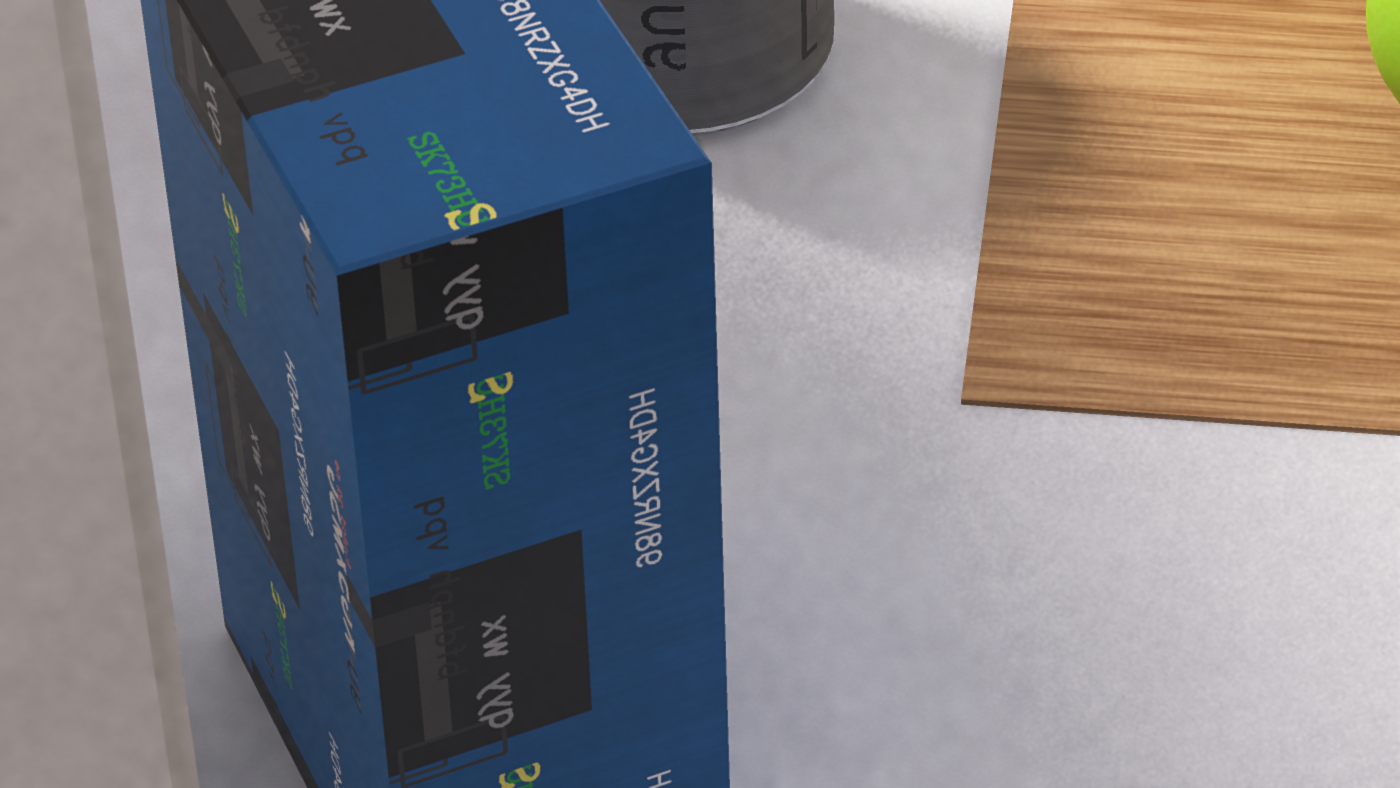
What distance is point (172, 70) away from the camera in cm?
74.4

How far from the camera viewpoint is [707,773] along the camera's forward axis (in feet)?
2.568

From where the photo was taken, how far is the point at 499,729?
29.68 inches

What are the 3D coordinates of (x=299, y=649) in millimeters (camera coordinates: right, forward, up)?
(-69, 790, -44)

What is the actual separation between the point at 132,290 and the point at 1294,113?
24.1cm

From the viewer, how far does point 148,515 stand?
1.663ft

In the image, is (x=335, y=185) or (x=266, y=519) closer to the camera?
(x=335, y=185)

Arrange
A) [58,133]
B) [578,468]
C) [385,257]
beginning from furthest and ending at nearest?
[578,468], [385,257], [58,133]

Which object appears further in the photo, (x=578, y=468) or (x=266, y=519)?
(x=266, y=519)

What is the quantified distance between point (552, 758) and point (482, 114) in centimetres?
12.1

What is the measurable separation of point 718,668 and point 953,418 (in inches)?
5.40

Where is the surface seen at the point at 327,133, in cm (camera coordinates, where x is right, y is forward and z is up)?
(-5.6, 69.9, 4.0)

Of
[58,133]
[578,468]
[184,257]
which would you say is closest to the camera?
[58,133]

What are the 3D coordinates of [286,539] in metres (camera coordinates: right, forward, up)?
(-0.069, 0.771, -0.024)

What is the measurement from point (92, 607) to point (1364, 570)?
39.7 centimetres

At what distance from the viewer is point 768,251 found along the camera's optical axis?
92.6 centimetres

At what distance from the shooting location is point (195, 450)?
88.8 cm

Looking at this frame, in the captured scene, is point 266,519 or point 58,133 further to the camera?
point 266,519

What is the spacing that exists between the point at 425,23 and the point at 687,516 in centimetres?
9.0

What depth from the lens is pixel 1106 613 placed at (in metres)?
0.850

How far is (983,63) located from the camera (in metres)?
0.969

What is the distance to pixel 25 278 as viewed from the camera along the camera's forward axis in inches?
18.70

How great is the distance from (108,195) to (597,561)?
10.64 inches
